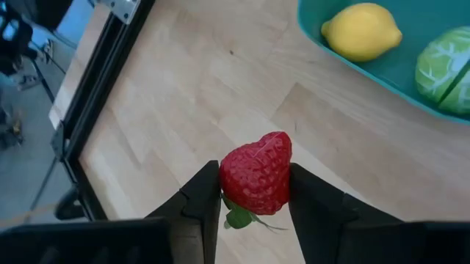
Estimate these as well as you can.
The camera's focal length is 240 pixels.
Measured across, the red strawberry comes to 28 mm.
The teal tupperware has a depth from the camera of 184 mm.
